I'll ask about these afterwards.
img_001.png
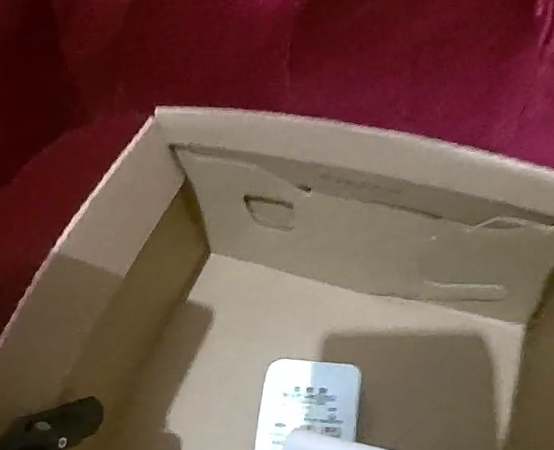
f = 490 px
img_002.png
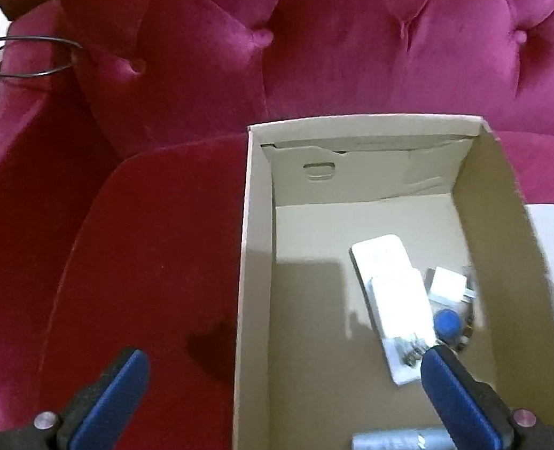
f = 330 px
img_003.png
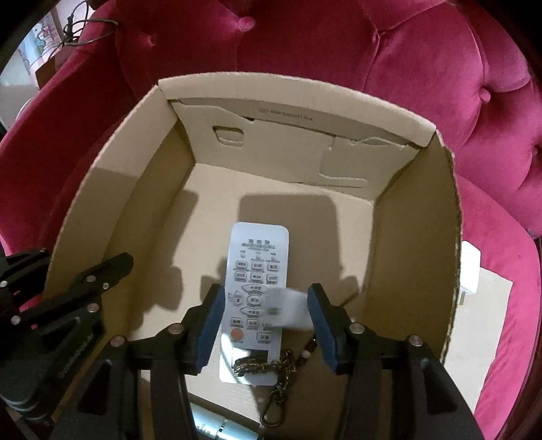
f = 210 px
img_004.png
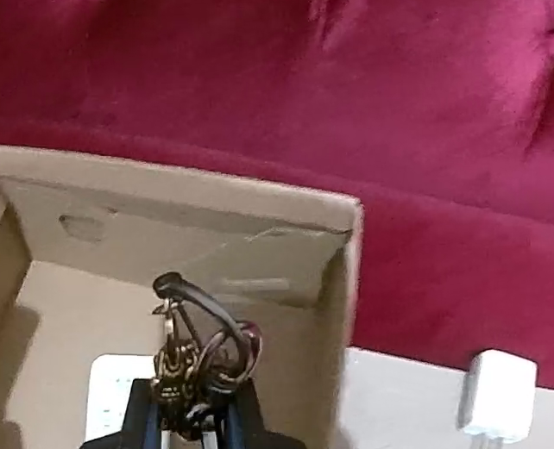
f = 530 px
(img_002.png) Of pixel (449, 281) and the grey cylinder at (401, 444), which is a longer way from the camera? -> Pixel (449, 281) is further.
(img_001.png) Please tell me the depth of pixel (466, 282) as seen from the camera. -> I'd estimate 24.4 centimeters.
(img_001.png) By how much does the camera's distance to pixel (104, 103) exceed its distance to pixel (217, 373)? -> My estimate is 24.8 centimeters.
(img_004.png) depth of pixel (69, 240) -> The camera is 32.9 centimeters from pixel (69, 240).
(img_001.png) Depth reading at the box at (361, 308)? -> It's 27.9 centimeters away.
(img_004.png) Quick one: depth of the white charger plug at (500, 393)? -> 30.1 centimeters, roughly.
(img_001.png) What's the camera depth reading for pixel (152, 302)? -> Its depth is about 27.0 centimeters.
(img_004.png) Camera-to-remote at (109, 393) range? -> Depth: 28.1 centimeters.
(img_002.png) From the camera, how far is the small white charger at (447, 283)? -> Looks like 26.4 centimeters.
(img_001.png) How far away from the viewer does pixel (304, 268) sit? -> Somewhere near 29.4 centimeters.
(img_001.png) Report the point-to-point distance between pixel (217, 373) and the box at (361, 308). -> My estimate is 9.2 centimeters.
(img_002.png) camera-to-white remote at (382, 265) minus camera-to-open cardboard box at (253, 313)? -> It's 7.4 centimeters deeper.
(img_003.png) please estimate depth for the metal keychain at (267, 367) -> I'd say 13.9 centimeters.
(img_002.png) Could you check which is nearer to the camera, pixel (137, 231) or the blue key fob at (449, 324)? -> Pretty sure it's the blue key fob at (449, 324).
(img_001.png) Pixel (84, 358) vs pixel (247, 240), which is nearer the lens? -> The closer one is pixel (84, 358).
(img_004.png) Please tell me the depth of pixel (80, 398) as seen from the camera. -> 30.2 centimeters, roughly.
